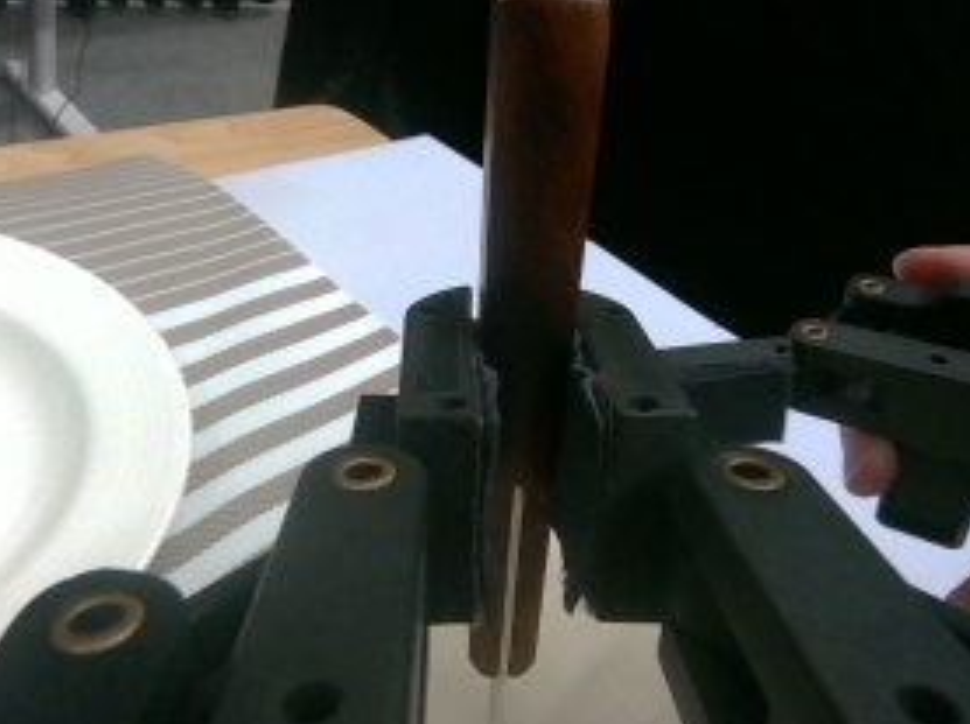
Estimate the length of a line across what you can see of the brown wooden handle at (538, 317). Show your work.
Physical size ≈ 1.0 cm
Edges: (482, 314), (573, 319)
Apparent size = √((573 − 482)² + (319 − 314)²) = 91 px
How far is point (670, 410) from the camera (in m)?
0.074
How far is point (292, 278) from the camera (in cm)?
38.3
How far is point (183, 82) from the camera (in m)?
1.958
